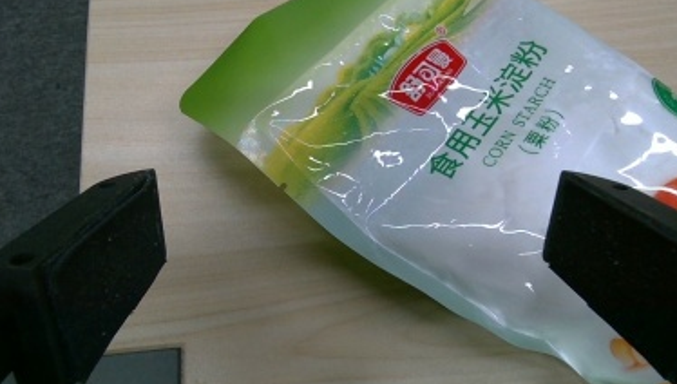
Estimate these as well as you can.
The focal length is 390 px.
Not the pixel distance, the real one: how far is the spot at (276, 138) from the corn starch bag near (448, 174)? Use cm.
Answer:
6.2
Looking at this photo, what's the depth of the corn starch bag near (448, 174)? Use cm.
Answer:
14.1
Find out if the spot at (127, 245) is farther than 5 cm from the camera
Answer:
Yes
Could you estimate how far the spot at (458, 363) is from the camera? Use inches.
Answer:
5.9
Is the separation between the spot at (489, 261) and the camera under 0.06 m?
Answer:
No
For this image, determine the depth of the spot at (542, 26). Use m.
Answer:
0.164
